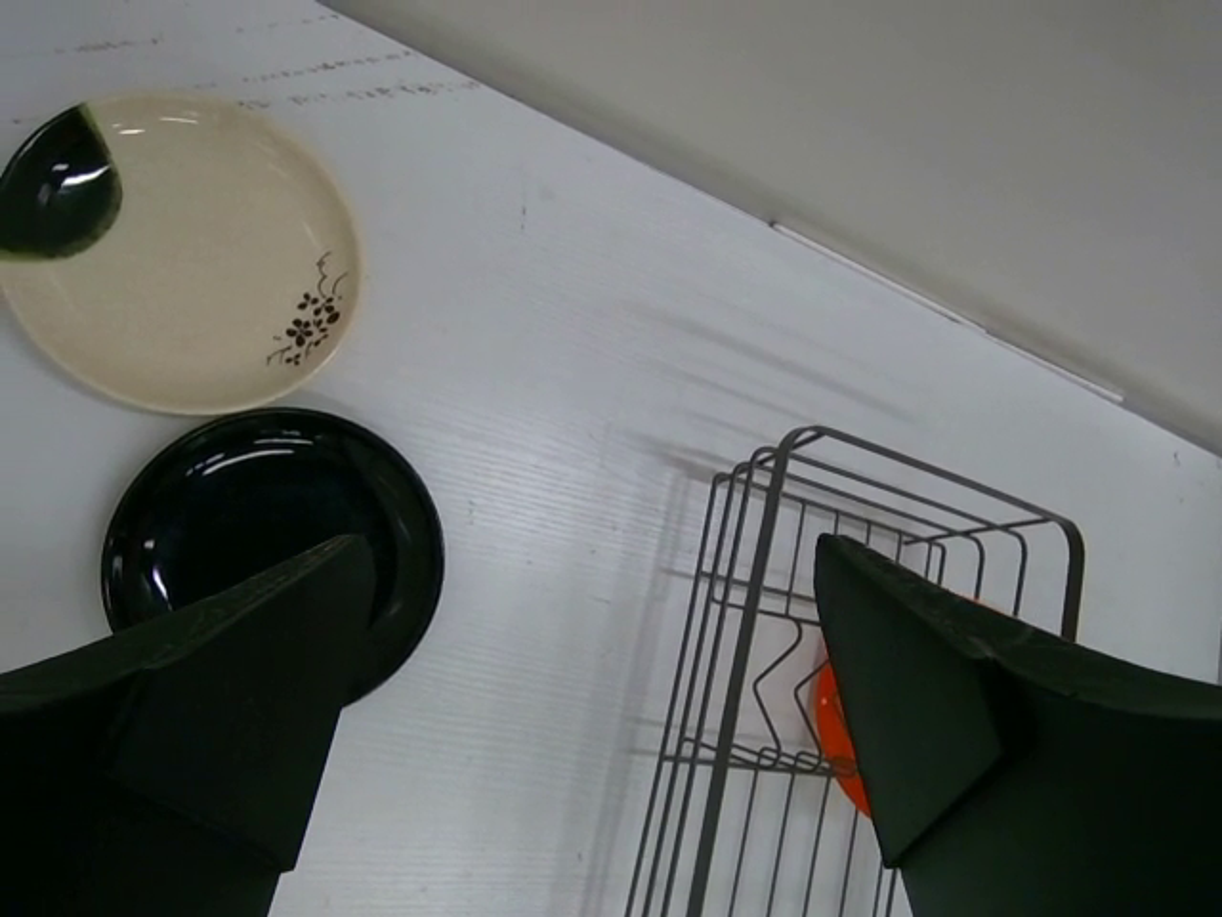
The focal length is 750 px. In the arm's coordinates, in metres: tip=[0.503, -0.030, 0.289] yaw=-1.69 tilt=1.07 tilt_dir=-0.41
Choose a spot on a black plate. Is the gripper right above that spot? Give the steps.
Black plate: at (260, 486)
Going straight down, the gripper lands at: (371, 550)
Gap right in the picture ≈ -0.053 m
Gap up in the picture ≈ 0.032 m
Picture right, in the arm's axes = (cos(yaw), sin(yaw)) = (cos(-1.69), sin(-1.69)) = (-0.119, -0.993)
Picture up, in the arm's axes = (-sin(yaw), cos(yaw)) = (0.993, -0.119)
Move = gap right * picture right + gap up * picture up = -0.053 * (-0.119, -0.993) + 0.032 * (0.993, -0.119) = (0.038, 0.049) m
Goal = tip + move = (0.503, -0.030) + (0.038, 0.049) = (0.541, 0.019) m
Distance to move = sqrt(0.038^2 + 0.049^2) = 0.062 m
Lined up (within 0.02 m)? 0.062 >= 0.02, so no
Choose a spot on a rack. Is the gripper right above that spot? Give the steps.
Rack: at (753, 831)
Going straight down, the gripper lands at: (371, 550)
Gap right in the picture ≈ 0.244 m
Gap up in the picture ≈ -0.183 m
Picture right, in the arm's axes = (cos(yaw), sin(yaw)) = (cos(-1.69), sin(-1.69)) = (-0.119, -0.993)
Picture up, in the arm's axes = (-sin(yaw), cos(yaw)) = (0.993, -0.119)
Move = gap right * picture right + gap up * picture up = 0.244 * (-0.119, -0.993) + (-0.183) * (0.993, -0.119) = (-0.211, -0.221) m
Goal = tip + move = (0.503, -0.030) + (-0.211, -0.221) = (0.292, -0.251) m
Distance to move = sqrt((-0.211)^2 + (-0.221)^2) = 0.306 m
Lined up (within 0.02 m)? 0.306 >= 0.02, so no
